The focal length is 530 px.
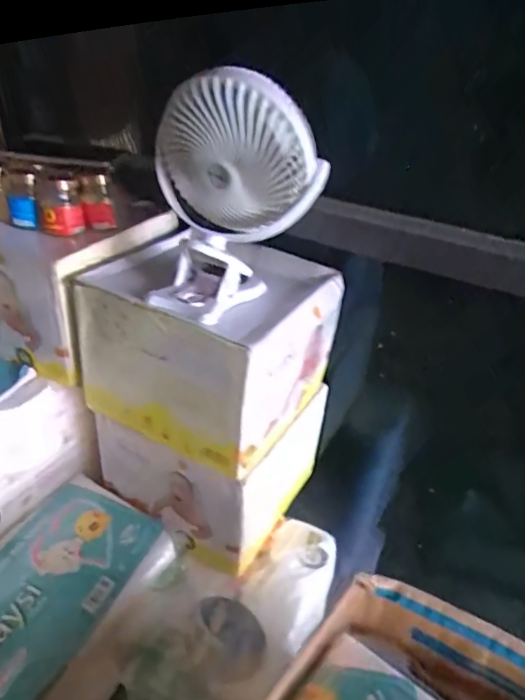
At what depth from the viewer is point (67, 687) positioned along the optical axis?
24.34 inches

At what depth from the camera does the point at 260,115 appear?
511 mm

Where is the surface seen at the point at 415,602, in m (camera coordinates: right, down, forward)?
(0.155, 0.255, 0.530)

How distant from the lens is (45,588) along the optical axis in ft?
2.14

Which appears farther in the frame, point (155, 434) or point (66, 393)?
point (66, 393)

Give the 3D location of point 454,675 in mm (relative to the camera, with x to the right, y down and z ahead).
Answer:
(195, 331, 532)

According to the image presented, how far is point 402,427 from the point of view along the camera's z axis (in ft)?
3.47

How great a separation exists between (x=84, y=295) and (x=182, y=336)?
4.87 inches

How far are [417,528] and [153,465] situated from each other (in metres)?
0.75

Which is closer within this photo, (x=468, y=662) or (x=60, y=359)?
(x=468, y=662)

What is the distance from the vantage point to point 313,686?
19.31 inches

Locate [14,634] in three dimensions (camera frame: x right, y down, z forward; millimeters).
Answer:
(-290, 334, 615)

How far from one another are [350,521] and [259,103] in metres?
0.89

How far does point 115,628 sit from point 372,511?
656 millimetres

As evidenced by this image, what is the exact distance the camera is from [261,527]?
76.9 cm

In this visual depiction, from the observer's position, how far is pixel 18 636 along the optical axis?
0.62 m

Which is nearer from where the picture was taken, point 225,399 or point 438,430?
point 225,399

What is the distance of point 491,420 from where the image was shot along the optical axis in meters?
1.08

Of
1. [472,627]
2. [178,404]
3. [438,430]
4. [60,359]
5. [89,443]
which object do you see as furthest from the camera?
[438,430]

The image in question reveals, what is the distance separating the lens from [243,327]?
585 millimetres

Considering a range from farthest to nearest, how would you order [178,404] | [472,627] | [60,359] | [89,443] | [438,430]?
[438,430] → [89,443] → [60,359] → [178,404] → [472,627]

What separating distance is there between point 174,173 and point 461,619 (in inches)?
21.70

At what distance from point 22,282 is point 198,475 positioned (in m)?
0.32
